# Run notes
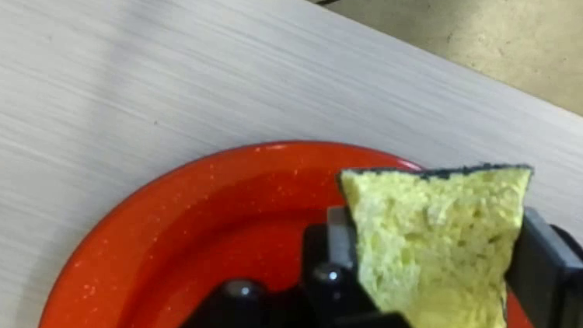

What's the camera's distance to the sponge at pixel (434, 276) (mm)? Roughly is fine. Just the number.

152

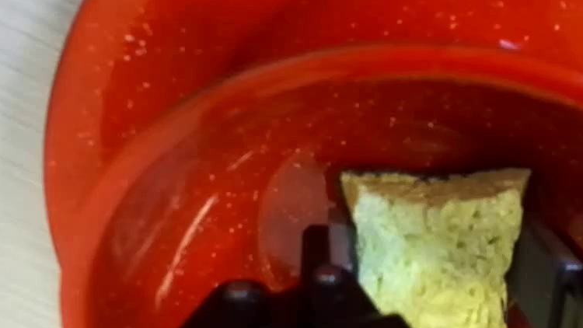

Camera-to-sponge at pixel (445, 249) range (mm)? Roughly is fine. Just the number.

150

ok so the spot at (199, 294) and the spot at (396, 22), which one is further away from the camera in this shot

spot at (199, 294)

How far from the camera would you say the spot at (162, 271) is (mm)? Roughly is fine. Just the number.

172

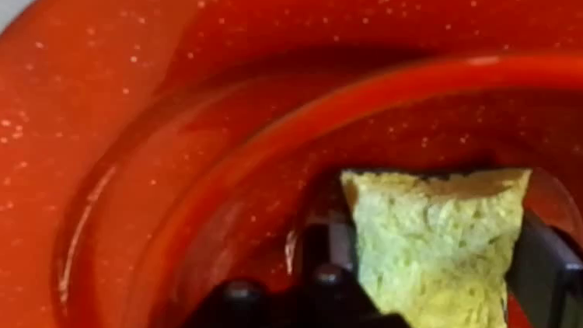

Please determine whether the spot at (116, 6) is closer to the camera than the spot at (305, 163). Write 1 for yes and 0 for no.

1

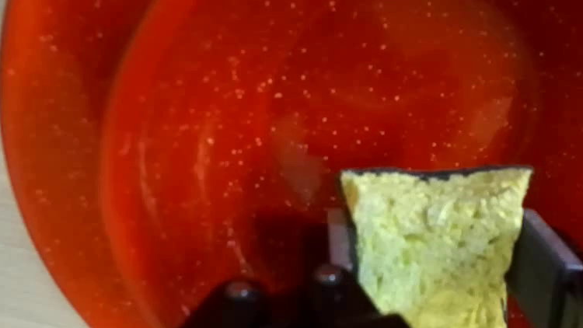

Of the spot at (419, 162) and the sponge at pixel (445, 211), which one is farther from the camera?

spot at (419, 162)

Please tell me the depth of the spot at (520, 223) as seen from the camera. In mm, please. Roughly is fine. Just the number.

152

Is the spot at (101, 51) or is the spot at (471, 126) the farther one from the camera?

spot at (471, 126)

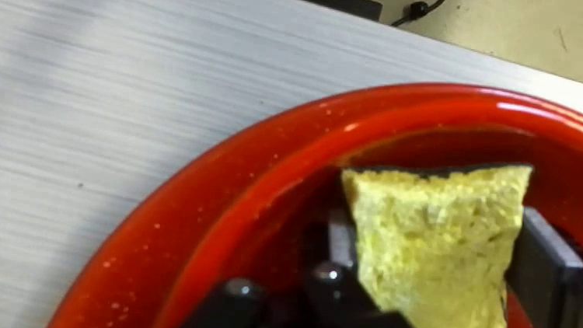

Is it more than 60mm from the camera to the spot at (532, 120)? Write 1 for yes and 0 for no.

1

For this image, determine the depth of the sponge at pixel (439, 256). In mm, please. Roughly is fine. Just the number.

148

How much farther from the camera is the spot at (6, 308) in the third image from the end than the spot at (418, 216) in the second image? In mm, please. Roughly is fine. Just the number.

25

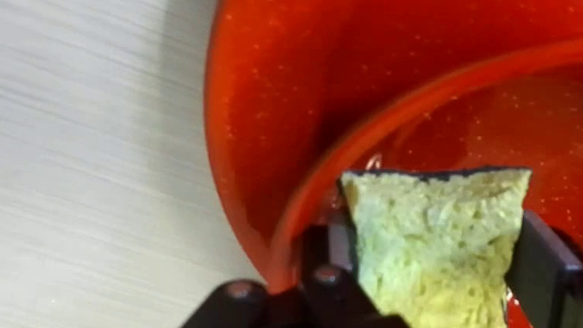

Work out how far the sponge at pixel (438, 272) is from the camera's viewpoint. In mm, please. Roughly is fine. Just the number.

154

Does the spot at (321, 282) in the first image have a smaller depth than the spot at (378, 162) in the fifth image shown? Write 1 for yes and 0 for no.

1

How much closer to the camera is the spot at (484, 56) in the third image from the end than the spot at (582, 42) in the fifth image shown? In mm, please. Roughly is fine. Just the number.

1055

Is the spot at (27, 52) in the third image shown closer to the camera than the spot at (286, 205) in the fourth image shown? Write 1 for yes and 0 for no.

1

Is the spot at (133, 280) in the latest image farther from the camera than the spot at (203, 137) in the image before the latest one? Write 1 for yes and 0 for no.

1

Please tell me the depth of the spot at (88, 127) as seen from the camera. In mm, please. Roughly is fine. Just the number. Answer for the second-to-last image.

190

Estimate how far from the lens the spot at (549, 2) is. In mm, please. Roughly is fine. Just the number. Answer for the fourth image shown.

164

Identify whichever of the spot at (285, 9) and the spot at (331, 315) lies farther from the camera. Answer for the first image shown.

spot at (285, 9)

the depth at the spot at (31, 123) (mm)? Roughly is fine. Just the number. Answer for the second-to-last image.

188

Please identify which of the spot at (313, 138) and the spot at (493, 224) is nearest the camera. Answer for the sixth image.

spot at (493, 224)

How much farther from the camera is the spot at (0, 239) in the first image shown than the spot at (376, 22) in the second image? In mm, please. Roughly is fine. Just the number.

145

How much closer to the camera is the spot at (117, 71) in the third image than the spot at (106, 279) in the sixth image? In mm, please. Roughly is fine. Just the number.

111

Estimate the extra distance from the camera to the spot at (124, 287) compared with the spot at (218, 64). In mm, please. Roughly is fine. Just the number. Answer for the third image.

33

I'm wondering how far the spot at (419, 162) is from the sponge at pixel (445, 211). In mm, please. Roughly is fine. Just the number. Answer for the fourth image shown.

44

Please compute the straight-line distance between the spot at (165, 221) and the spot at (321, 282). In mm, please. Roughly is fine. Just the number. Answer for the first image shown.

154

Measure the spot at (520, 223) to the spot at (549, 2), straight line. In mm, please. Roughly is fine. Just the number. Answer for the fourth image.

66

